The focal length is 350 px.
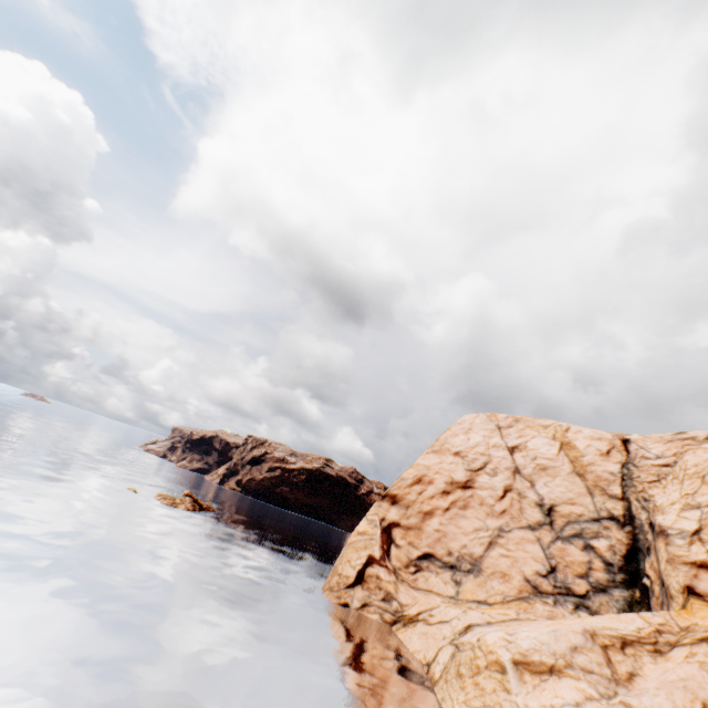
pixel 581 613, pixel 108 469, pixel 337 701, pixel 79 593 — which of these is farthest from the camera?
pixel 108 469

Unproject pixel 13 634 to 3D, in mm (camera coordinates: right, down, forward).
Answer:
(-14459, 11920, 15047)

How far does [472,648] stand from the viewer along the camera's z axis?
22.6m

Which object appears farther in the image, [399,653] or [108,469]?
[108,469]

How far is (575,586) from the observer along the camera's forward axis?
3447cm

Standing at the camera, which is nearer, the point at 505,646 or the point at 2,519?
the point at 505,646

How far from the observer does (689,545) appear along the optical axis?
25766 millimetres

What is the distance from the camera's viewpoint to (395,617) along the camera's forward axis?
32250 mm

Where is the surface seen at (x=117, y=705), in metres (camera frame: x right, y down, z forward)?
(-8.83, 13.13, 13.23)

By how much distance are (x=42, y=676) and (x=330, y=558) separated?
42.8 m

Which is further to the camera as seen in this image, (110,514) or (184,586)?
(110,514)

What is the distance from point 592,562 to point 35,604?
4423 cm

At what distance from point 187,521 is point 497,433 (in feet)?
144

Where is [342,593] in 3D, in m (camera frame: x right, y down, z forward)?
(-1.11, 22.79, 33.69)

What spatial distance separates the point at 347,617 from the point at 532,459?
100.0ft

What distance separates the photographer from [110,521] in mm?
34250

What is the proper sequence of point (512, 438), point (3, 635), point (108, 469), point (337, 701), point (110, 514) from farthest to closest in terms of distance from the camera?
point (108, 469) → point (512, 438) → point (110, 514) → point (337, 701) → point (3, 635)

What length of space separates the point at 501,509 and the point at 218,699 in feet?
121

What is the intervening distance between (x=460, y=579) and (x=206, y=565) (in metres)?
26.4

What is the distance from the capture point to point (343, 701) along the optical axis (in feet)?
59.6

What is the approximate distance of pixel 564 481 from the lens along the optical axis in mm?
42125

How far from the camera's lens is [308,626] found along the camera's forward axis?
25703 millimetres

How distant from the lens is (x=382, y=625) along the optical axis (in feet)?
102
